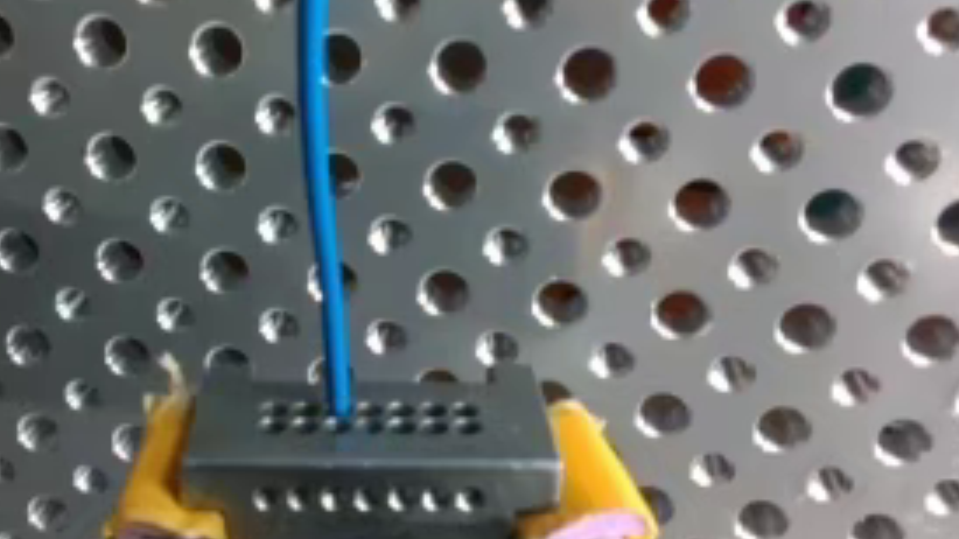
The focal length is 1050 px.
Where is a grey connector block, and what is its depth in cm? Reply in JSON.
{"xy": [418, 474], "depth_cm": 11.3}
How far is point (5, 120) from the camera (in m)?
0.186
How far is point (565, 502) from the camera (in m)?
0.116
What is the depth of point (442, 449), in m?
0.114
